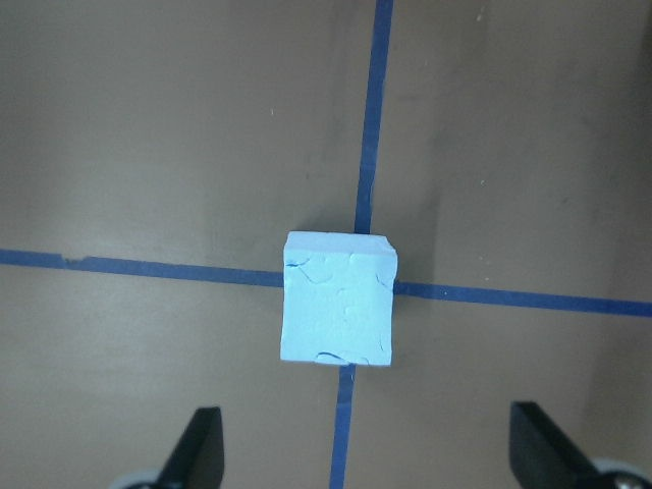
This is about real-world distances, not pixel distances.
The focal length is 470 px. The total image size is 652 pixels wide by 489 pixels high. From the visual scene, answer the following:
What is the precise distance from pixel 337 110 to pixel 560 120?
0.134 metres

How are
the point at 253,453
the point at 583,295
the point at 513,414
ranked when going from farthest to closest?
the point at 253,453, the point at 583,295, the point at 513,414

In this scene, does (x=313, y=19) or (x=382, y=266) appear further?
(x=313, y=19)

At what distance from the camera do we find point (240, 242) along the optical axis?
0.981ft

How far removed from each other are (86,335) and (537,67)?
328mm

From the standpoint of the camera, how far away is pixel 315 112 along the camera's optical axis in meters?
0.283

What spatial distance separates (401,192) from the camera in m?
0.293

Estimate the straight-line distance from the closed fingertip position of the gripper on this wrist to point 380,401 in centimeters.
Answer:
16.8

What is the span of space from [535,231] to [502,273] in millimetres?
33

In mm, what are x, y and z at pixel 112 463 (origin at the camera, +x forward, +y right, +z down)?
(328, -150, 152)

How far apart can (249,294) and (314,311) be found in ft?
0.247

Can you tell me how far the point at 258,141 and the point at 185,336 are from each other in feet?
0.444

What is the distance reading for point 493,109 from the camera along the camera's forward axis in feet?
0.928

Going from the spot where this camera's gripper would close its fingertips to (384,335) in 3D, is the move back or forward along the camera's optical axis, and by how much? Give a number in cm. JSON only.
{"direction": "forward", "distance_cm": 8.6}

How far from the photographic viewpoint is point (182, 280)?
30.4 centimetres

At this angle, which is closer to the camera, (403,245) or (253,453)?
(403,245)

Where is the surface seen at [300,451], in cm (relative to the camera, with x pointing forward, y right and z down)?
(32.7, -1.9, 14.3)

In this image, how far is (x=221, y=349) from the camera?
12.31 inches

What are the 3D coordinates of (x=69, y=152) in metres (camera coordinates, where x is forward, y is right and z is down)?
(0.288, -0.158, -0.056)

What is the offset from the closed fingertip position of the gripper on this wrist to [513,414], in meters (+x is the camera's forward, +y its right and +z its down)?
(-0.018, 0.044, -0.007)

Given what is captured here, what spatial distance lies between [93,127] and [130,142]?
0.078 ft

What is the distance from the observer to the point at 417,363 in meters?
0.314

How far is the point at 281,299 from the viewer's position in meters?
0.306

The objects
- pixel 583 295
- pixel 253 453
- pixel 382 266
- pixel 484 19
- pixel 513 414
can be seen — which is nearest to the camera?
pixel 513 414

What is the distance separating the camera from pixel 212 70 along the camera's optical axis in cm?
27.9

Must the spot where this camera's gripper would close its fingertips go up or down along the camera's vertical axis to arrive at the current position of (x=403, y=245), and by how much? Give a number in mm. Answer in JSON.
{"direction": "up", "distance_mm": 57}

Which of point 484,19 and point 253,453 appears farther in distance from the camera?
point 253,453
